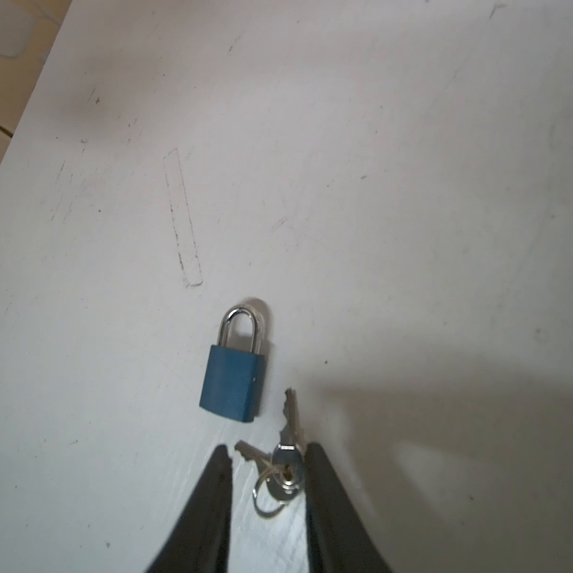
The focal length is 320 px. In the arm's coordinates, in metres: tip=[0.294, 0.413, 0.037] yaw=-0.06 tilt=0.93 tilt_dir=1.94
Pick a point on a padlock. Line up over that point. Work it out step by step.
Padlock: at (233, 383)
Spot straight below the gripper: (300, 450)
Gap right in the picture ≈ -0.024 m
Gap up in the picture ≈ 0.023 m
Picture right, in the arm's axes = (cos(yaw), sin(yaw)) = (cos(-0.06), sin(-0.06)) = (0.998, -0.060)
Picture up, in the arm's axes = (-sin(yaw), cos(yaw)) = (0.060, 0.998)
Move = gap right · picture right + gap up · picture up = -0.024 · (0.998, -0.060) + 0.023 · (0.060, 0.998) = (-0.023, 0.024) m
New position = tip + move = (0.294, 0.413) + (-0.023, 0.024) = (0.271, 0.437) m
Length of the move = √((-0.023)² + 0.024²) = 0.033 m
Already lined up (within 0.02 m)? 0.033 ≥ 0.02, so no
